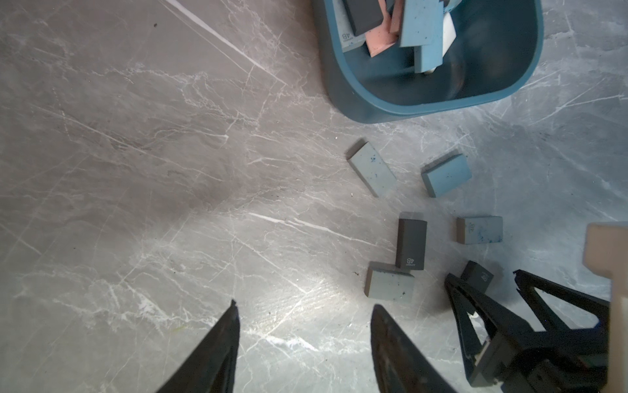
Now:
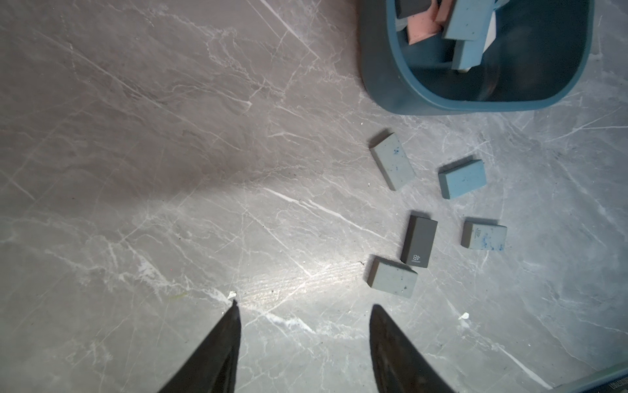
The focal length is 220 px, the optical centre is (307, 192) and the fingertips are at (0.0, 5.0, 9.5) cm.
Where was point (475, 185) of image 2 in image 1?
[461, 180]
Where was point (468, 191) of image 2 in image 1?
[455, 186]
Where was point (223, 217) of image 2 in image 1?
[213, 246]
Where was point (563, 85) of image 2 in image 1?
[522, 72]
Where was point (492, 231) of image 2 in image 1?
[486, 223]
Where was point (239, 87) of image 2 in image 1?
[215, 123]
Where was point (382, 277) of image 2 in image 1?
[377, 285]
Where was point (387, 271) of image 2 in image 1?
[382, 278]
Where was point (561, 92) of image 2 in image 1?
[521, 79]
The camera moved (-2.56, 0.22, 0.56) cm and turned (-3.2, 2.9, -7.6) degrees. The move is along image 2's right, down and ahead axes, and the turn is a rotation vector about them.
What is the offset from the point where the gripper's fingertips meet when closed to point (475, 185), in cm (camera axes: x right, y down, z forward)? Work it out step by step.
Match in image 1: (461, 180)
Lens distortion: small
With the camera's turn undone = (461, 180) rotated by (3.2, -2.9, 7.6) degrees = (446, 187)
Shift in x = 446 - 475 = -29 px
Pixels from centre = 446 - 307 = 139 px
Depth = (focal length * move right - pixels from centre * move ahead) / shift = (220 * (-2.56) - 139 * 0.56) / (-29) = (-563.2 - 77.84) / (-29) = -641.04 / (-29) = 22.1 cm
Right of the camera = (x - centre x) * depth / focal length = (475 - 307) * 22.1 / 220 = 16.9 cm
Down from the camera = (y - centre y) * depth / focal length = (185 - 192) * 22.1 / 220 = -0.7 cm
From the fingertips = (right, down, depth) - fingertips = (16.9, -0.7, 22.1) - (0.0, 5.0, 9.5) = (16.9, -5.7, 12.6) cm
If I closed now, would that point be between the fingertips? no
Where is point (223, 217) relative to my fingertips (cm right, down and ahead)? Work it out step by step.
Match in image 1: (213, 246)
Lens distortion: small
With the camera's turn undone = (213, 246) rotated by (3.2, -2.9, 7.6) degrees = (195, 221)
Shift in x = 195 - 223 = -28 px
Pixels from centre = 195 - 307 = -112 px
Depth = (focal length * move right - pixels from centre * move ahead) / shift = (220 * (-2.56) - (-112) * 0.56) / (-28) = (-563.2 - (-62.72)) / (-28) = -500.48 / (-28) = 17.9 cm
Right of the camera ~ -6.8 cm
Down from the camera ~ 1.8 cm
From the fingertips = (right, down, depth) - fingertips = (-6.8, 1.8, 17.9) - (0.0, 5.0, 9.5) = (-6.8, -3.2, 8.4) cm
If I closed now, would that point be between the fingertips? no
